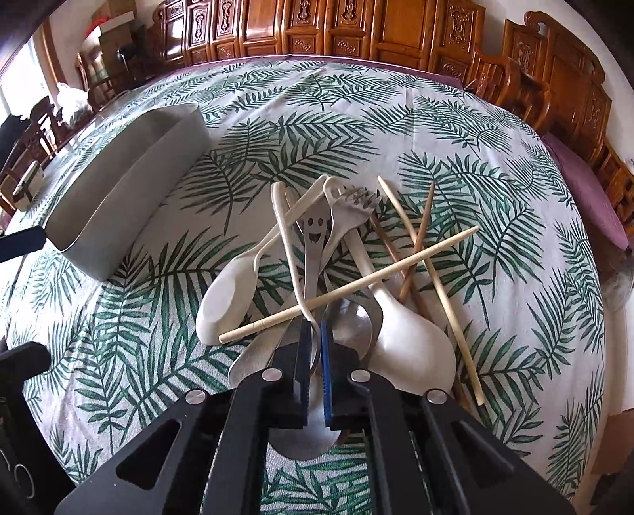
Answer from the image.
> Which is nearer to the camera, would you say: the point at (379, 152) or the point at (523, 302)?
The point at (523, 302)
> Work out which of the point at (245, 201) and the point at (290, 292) is closer to the camera.
The point at (290, 292)
> Depth-wise, the point at (128, 208) or the point at (174, 149): which comes first?
The point at (128, 208)
> Tell me how far into the scene the point at (474, 101) sits, measured from the camera. Answer in inches.
Around 13 inches
> If you stretched a string from the point at (474, 101) straight to the point at (245, 201), how long would it be (inches)?
Around 19 inches
